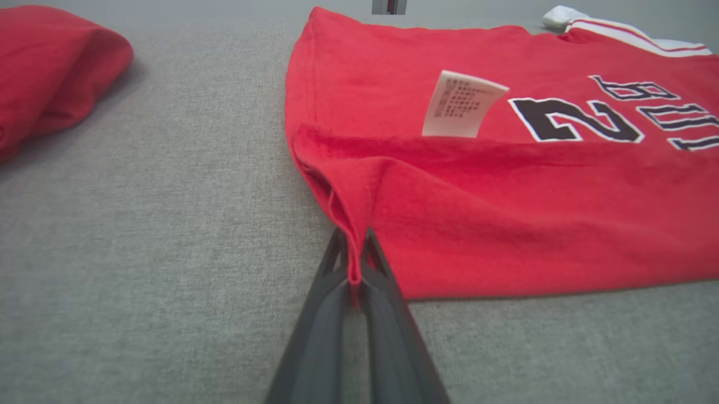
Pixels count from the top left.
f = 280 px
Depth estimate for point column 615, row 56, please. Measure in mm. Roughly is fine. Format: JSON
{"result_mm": 220}
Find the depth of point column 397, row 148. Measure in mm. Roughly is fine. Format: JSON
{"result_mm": 131}
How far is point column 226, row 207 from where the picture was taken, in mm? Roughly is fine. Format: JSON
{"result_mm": 124}
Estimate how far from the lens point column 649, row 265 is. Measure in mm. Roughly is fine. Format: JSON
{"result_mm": 112}
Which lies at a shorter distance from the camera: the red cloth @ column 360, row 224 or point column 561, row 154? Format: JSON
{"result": "red cloth @ column 360, row 224"}
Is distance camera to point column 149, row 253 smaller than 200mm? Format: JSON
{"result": true}
